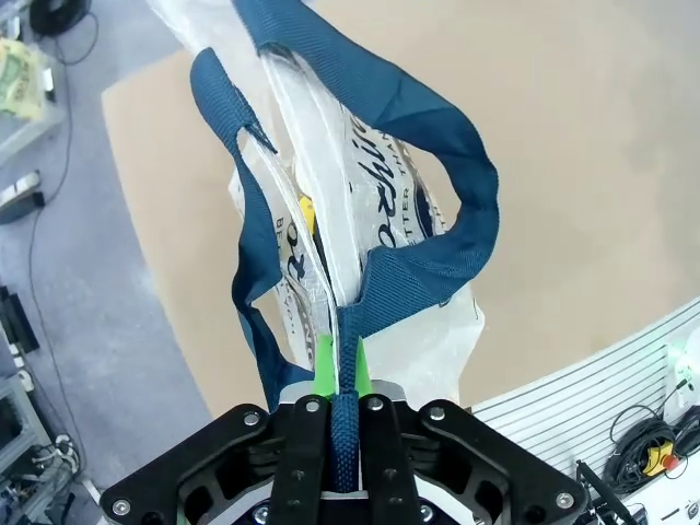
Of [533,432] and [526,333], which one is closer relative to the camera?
[526,333]

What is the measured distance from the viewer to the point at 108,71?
124.8 centimetres

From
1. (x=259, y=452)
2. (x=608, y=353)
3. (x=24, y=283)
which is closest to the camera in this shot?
(x=259, y=452)

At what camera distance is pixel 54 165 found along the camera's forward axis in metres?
1.323

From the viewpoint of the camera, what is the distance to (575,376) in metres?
0.685

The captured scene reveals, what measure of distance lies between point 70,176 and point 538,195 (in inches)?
66.07

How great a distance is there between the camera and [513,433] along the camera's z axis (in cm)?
71.1

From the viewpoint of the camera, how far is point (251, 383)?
0.525 metres

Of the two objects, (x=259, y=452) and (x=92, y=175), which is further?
(x=92, y=175)

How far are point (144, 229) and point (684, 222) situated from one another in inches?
32.44

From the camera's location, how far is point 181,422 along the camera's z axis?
1560 mm

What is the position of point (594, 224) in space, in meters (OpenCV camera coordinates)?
(0.346, -0.061, 0.486)

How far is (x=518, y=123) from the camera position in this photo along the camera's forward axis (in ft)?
1.504

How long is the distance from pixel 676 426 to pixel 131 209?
4.080 feet

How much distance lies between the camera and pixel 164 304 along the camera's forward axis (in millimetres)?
499

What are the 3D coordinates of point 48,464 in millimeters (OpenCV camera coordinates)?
(-1608, 1047, 1483)

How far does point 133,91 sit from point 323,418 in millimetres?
510

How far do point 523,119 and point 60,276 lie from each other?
1.800 metres

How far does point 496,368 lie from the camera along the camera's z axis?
527mm

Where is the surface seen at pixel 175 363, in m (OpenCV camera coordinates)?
(-0.719, 0.394, 1.500)

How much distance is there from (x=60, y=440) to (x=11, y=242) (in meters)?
1.079

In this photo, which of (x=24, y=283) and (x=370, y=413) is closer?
(x=370, y=413)

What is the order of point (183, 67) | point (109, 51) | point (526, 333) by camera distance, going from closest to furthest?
point (183, 67), point (526, 333), point (109, 51)
